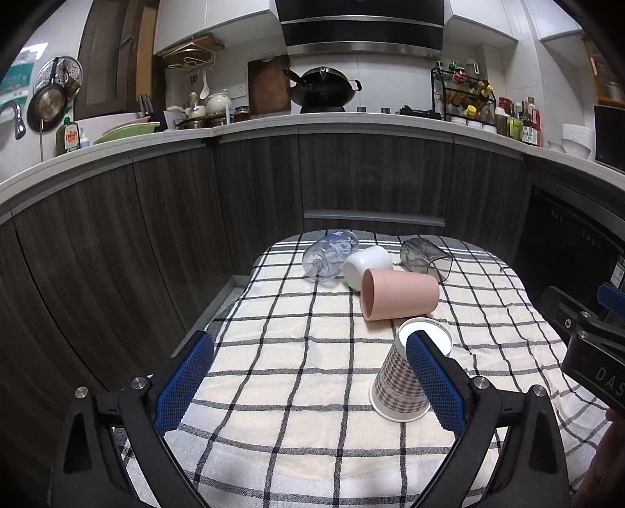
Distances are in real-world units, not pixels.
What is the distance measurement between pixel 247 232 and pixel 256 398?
91.6 centimetres

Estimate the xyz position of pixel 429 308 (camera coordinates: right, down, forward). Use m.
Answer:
(0.172, 0.062, 0.313)

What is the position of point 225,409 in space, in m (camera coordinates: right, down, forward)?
(-0.090, 0.155, 0.213)

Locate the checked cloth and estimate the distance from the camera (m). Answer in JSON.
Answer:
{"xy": [274, 352], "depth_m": 0.291}

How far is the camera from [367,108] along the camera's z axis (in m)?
1.16

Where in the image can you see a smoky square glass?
(426, 258)

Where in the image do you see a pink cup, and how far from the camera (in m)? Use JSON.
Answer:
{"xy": [399, 295], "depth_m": 0.301}

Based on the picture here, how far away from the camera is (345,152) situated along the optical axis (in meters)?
0.82

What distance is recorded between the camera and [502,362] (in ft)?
0.75

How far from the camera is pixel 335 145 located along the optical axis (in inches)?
31.84

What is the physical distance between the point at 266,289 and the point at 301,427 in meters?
0.26

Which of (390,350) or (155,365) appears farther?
(155,365)

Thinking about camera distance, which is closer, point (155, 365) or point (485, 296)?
point (485, 296)

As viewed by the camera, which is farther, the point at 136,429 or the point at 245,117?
the point at 245,117

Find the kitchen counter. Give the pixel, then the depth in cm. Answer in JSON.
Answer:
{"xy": [352, 117], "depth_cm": 72.2}

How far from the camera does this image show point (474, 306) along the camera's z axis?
338 mm

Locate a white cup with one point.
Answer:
[367,264]

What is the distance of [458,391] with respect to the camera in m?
0.06

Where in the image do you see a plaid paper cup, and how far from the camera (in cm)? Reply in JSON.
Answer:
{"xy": [402, 385], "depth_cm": 17.9}

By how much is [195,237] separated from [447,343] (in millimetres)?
919

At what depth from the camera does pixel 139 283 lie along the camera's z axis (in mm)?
593

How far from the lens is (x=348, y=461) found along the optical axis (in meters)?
0.16

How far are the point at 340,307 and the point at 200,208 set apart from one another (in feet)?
2.51
